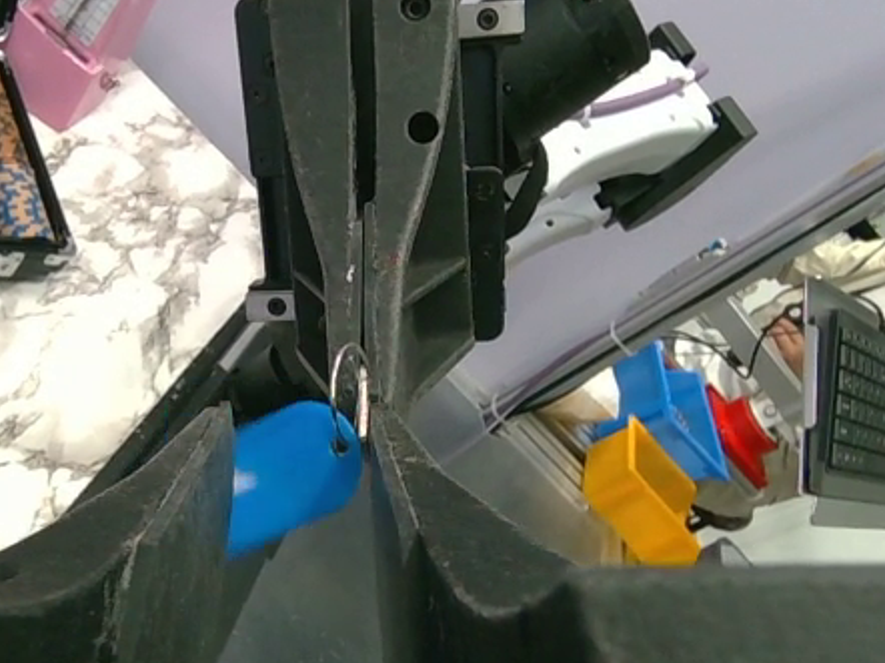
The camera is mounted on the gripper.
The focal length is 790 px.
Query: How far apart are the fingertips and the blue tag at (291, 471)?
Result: 8 mm
